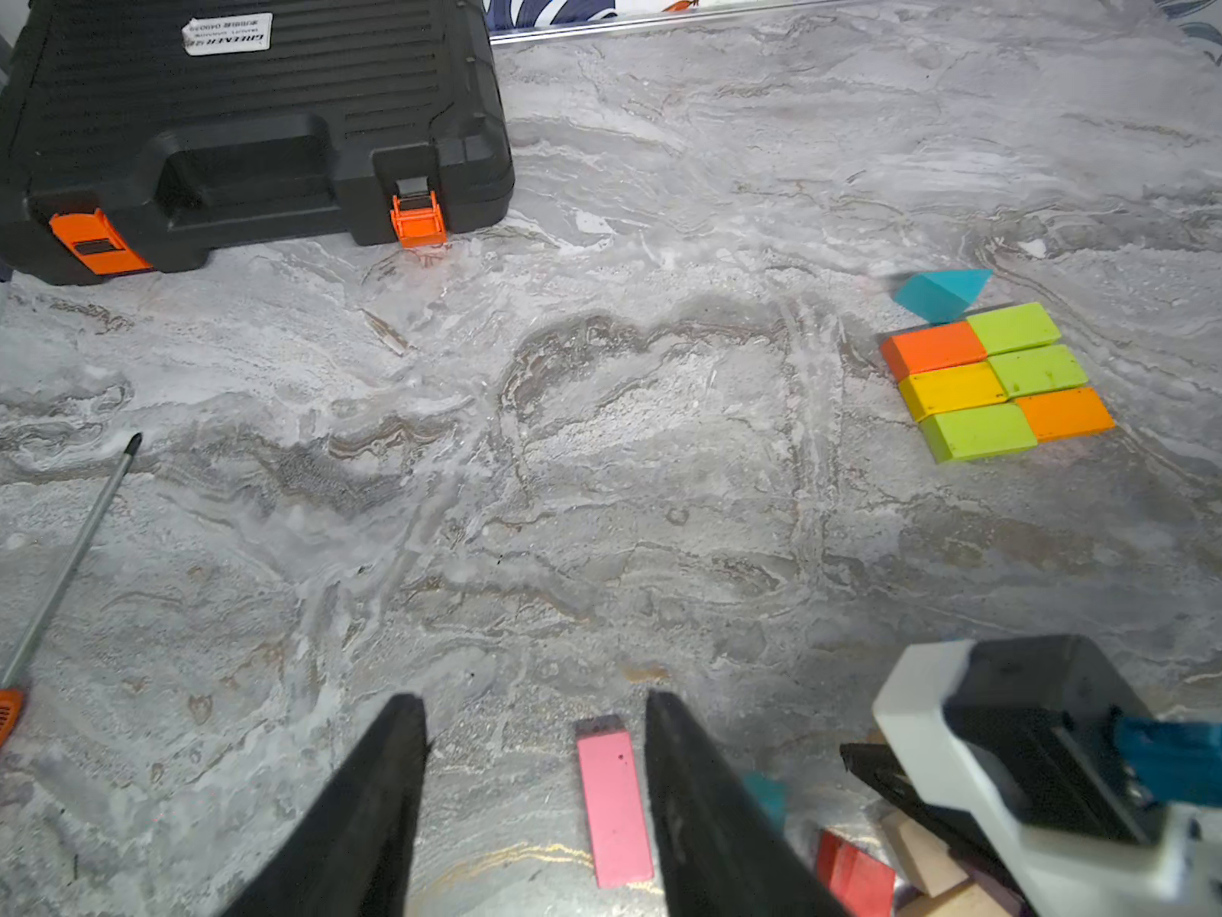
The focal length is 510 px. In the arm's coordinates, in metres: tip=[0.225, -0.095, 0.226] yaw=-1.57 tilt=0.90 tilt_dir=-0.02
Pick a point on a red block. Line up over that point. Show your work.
Red block: pixel (856, 876)
Going straight down, the gripper lands at: (530, 698)
Gap right in the image ≈ 0.162 m
Gap up in the image ≈ -0.075 m
Image right, in the arm's axes = (cos(yaw), sin(yaw)) = (cos(-1.57), sin(-1.57)) = (0.001, -1.000)
Image up, in the arm's axes = (-sin(yaw), cos(yaw)) = (1.000, 0.001)
Move = gap right * image right + gap up * image up = 0.162 * (0.001, -1.000) + (-0.075) * (1.000, 0.001) = (-0.075, -0.162) m
Target = tip + move = (0.225, -0.095) + (-0.075, -0.162) = (0.150, -0.257) m
Length of the move = sqrt((-0.075)^2 + (-0.162)^2) = 0.179 m
Lined up before the move (within 0.02 m)? 0.179 >= 0.02, so no
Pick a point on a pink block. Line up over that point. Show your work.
Pink block: pixel (606, 753)
Going straight down, the gripper lands at: (530, 698)
Gap right in the image ≈ 0.041 m
Gap up in the image ≈ -0.025 m
Image right, in the arm's axes = (cos(yaw), sin(yaw)) = (cos(-1.57), sin(-1.57)) = (0.001, -1.000)
Image up, in the arm's axes = (-sin(yaw), cos(yaw)) = (1.000, 0.001)
Move = gap right * image right + gap up * image up = 0.041 * (0.001, -1.000) + (-0.025) * (1.000, 0.001) = (-0.025, -0.041) m
Target = tip + move = (0.225, -0.095) + (-0.025, -0.041) = (0.200, -0.136) m
Length of the move = sqrt((-0.025)^2 + (-0.041)^2) = 0.048 m
Lined up before the move (within 0.02 m)? 0.048 >= 0.02, so no
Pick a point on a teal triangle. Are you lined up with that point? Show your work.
Teal triangle: pixel (963, 281)
Going straight down, the gripper lands at: (530, 698)
Gap right in the image ≈ 0.316 m
Gap up in the image ≈ 0.255 m
Image right, in the arm's axes = (cos(yaw), sin(yaw)) = (cos(-1.57), sin(-1.57)) = (0.001, -1.000)
Image up, in the arm's axes = (-sin(yaw), cos(yaw)) = (1.000, 0.001)
Move = gap right * image right + gap up * image up = 0.316 * (0.001, -1.000) + 0.255 * (1.000, 0.001) = (0.255, -0.316) m
Target = tip + move = (0.225, -0.095) + (0.255, -0.316) = (0.480, -0.411) m
Length of the move = sqrt(0.255^2 + (-0.316)^2) = 0.406 m
Lined up (within 0.02 m)? 0.406 >= 0.02, so no
